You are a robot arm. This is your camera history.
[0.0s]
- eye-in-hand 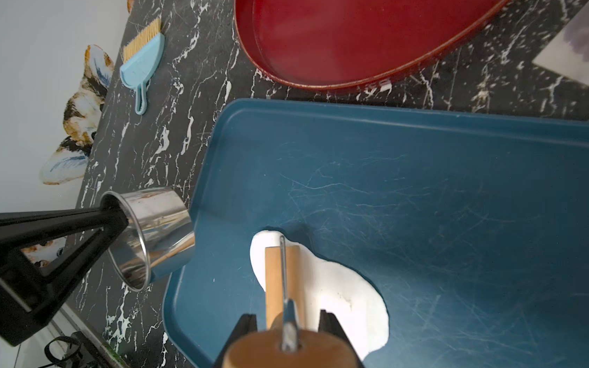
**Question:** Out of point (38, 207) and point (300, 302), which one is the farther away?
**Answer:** Point (38, 207)

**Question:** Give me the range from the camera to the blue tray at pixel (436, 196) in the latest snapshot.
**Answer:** About 0.174 m

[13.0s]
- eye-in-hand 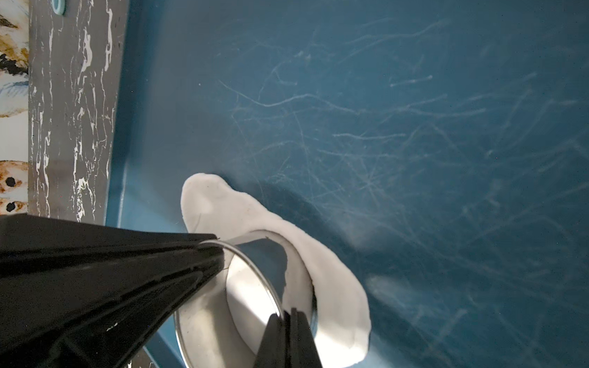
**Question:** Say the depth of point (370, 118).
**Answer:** About 0.100 m

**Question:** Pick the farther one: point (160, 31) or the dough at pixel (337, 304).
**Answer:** Point (160, 31)

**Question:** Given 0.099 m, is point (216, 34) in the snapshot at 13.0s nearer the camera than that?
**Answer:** No

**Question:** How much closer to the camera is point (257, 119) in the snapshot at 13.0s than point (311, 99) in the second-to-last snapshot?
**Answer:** 0.116 m

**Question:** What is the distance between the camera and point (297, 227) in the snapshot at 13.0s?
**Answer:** About 0.125 m

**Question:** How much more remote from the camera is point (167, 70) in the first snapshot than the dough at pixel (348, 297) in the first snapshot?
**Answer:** About 0.201 m

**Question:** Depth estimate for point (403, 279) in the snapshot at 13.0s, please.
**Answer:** About 0.100 m

